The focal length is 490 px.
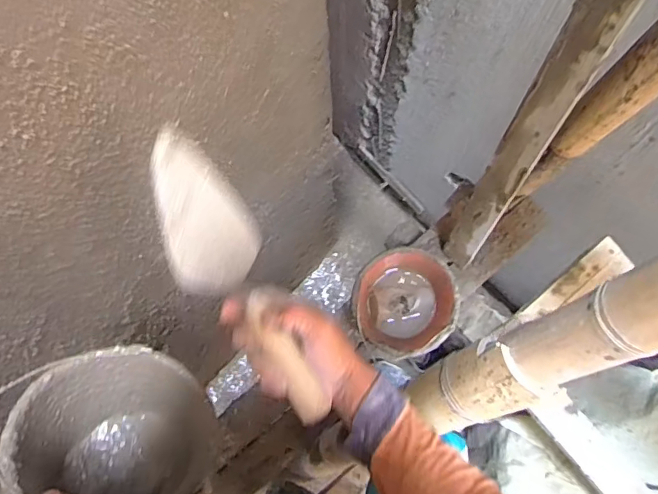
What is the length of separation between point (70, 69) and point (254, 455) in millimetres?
956

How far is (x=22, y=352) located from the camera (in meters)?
0.94

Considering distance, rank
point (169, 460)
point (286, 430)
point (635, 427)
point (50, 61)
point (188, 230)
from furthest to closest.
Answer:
point (635, 427), point (286, 430), point (169, 460), point (50, 61), point (188, 230)

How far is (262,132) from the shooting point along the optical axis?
1.15 metres

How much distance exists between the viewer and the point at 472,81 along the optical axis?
1.60m

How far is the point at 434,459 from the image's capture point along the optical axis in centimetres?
44.6

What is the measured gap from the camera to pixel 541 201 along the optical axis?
176.9 centimetres

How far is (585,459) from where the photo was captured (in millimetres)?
1347

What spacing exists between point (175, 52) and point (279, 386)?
1.720 feet

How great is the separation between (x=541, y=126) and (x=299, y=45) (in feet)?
1.64

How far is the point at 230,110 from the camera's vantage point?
0.97 metres

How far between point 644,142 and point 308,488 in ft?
4.06

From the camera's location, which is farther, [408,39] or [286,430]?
[408,39]

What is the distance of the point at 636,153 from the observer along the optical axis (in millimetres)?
1294

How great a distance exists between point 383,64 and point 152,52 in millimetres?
1549

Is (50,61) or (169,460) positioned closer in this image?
(50,61)

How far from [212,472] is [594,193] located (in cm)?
136.6

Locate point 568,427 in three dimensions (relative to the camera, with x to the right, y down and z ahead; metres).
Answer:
(0.652, 0.491, 1.342)

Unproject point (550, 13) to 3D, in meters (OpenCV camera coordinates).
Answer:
(0.529, -0.558, 1.174)

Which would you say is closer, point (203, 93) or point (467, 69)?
point (203, 93)

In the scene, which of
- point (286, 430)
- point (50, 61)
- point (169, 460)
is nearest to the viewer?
point (50, 61)

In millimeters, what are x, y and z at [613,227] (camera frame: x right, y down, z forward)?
(870, -60, 1506)

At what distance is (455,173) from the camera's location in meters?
2.20
